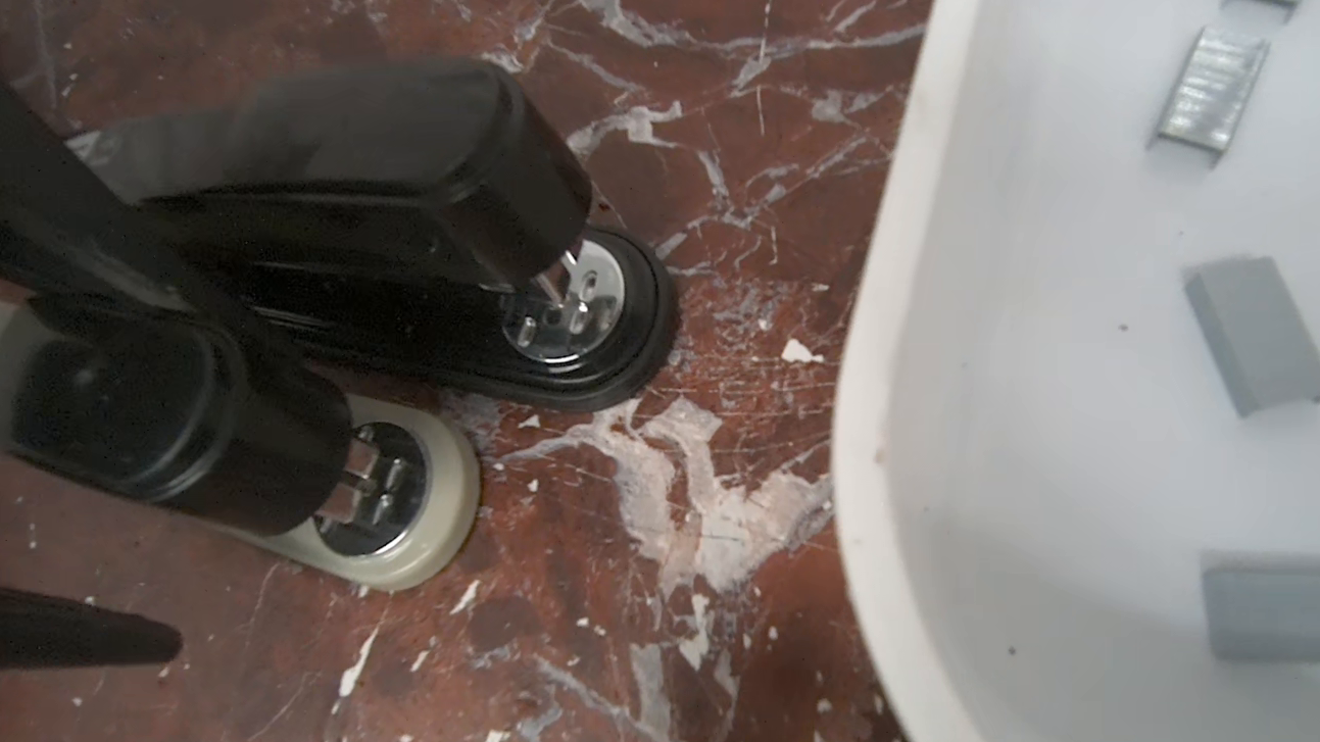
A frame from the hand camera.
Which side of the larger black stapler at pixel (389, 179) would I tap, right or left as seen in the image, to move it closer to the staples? left
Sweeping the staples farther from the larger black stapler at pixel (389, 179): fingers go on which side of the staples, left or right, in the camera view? left
